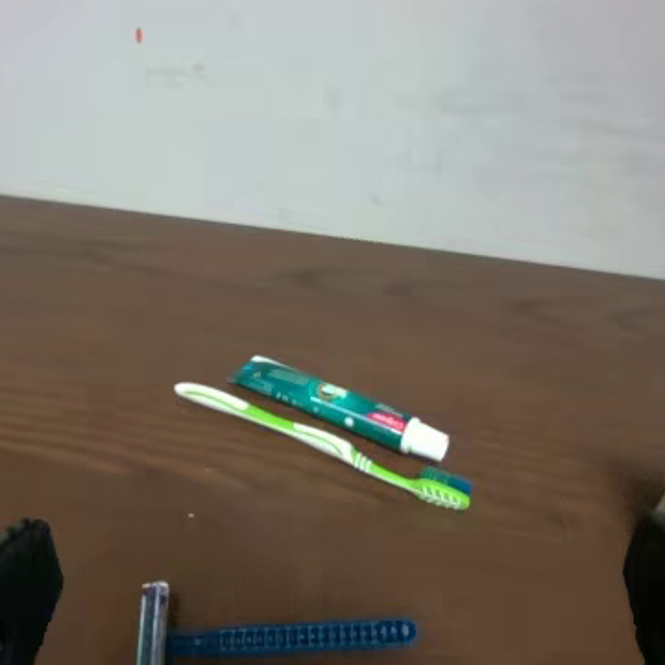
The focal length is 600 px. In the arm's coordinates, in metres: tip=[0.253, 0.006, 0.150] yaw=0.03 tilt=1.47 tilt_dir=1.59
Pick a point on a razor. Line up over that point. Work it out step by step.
Razor: at (270, 636)
Going straight down, the gripper lands: below the image
Offset right in the image ≈ -0.002 m
Offset up in the image ≈ 0.081 m
Image right, in the arm's axes = (cos(yaw), sin(yaw)) = (cos(0.03), sin(0.03)) = (1.000, 0.030)
Image up, in the arm's axes = (-sin(yaw), cos(yaw)) = (-0.030, 1.000)
Move = offset right × image right + offset up × image up = -0.002 × (1.000, 0.030) + 0.081 × (-0.030, 1.000) = (-0.004, 0.081) m
Goal = tip + move = (0.253, 0.006) + (-0.004, 0.081) = (0.249, 0.087) m
Distance to move = √((-0.004)² + 0.081²) = 0.081 m
Already lined up (within 0.02 m)? 0.081 ≥ 0.02, so no
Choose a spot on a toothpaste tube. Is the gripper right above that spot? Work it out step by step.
Toothpaste tube: at (342, 407)
Going straight down, the gripper lands: below the image
Offset right in the image ≈ 0.029 m
Offset up in the image ≈ 0.220 m
Image right, in the arm's axes = (cos(yaw), sin(yaw)) = (cos(0.03), sin(0.03)) = (1.000, 0.030)
Image up, in the arm's axes = (-sin(yaw), cos(yaw)) = (-0.030, 1.000)
Move = offset right × image right + offset up × image up = 0.029 × (1.000, 0.030) + 0.220 × (-0.030, 1.000) = (0.022, 0.221) m
Goal = tip + move = (0.253, 0.006) + (0.022, 0.221) = (0.275, 0.227) m
Distance to move = √(0.022² + 0.221²) = 0.222 m
Lined up (within 0.02 m)? 0.222 ≥ 0.02, so no
